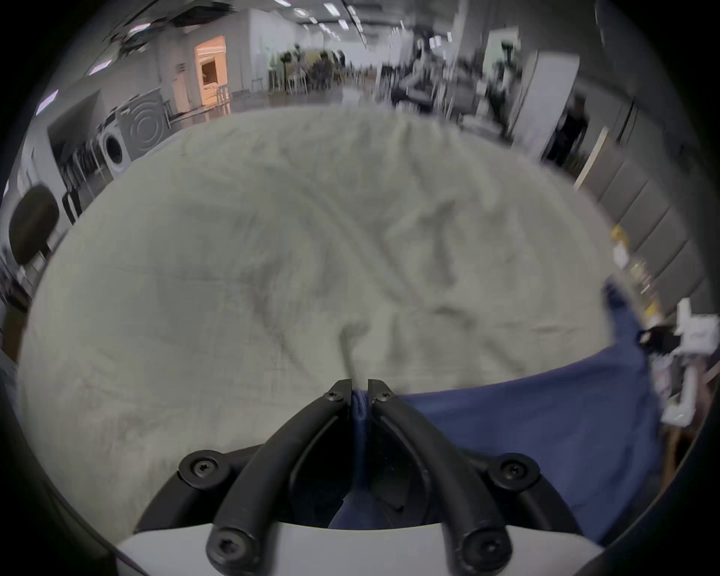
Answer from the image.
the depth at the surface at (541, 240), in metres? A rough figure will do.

0.26 metres or so.

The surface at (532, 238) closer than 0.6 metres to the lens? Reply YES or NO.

YES

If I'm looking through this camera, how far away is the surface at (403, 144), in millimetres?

The surface at (403, 144) sits about 358 millimetres away.

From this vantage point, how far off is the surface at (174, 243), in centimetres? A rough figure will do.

The depth is 18 centimetres.

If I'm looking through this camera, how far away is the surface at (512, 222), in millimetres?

The camera is 262 millimetres from the surface at (512, 222).

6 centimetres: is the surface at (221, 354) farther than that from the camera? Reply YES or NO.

YES

